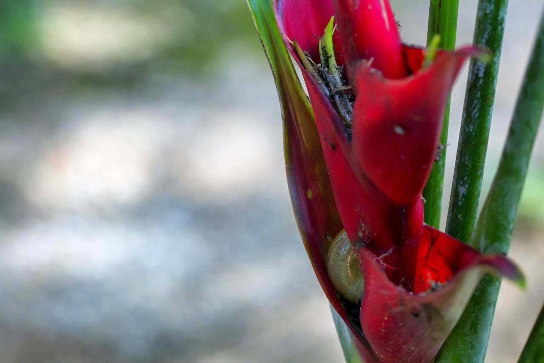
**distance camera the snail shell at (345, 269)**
0.277 metres

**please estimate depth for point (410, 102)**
0.209 metres

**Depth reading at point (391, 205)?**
0.240 metres

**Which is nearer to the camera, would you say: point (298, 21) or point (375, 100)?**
Point (375, 100)

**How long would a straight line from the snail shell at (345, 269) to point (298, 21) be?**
0.089 metres

